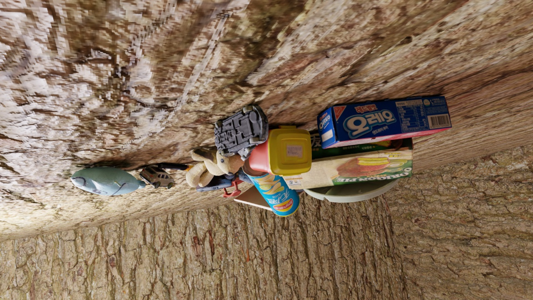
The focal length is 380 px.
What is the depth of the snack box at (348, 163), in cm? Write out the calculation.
Edges: (283, 176), (412, 160)
Real span across the view ≈ 24.4 cm
Span in pixels = √((412 − 283)² + (176 − 160)²) = 130 px
Depth = focal length × real span / span in pixels = 380 × 24.4 / 130 = 71.3 cm
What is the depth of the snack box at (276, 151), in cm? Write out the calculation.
Edges: (248, 158), (311, 158)
Real span across the view ≈ 10.6 cm
Span in pixels = 311 − 248 = 63 px
Depth = focal length × real span / span in pixels = 380 × 10.6 / 63 = 63.9 cm
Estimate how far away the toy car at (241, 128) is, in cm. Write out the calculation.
Edges: (244, 106), (244, 160)
Real span across the view ≈ 7.0 cm
Span in pixels = 160 − 106 = 54 px
Depth = focal length × real span / span in pixels = 380 × 7.0 / 54 = 49.3 cm
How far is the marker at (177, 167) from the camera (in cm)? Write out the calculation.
Edges: (157, 165), (191, 167)
Real span across the view ≈ 7.1 cm
Span in pixels = √((191 − 157)² + (167 − 165)²) = 34 px
Depth = focal length × real span / span in pixels = 380 × 7.1 / 34 = 79.4 cm
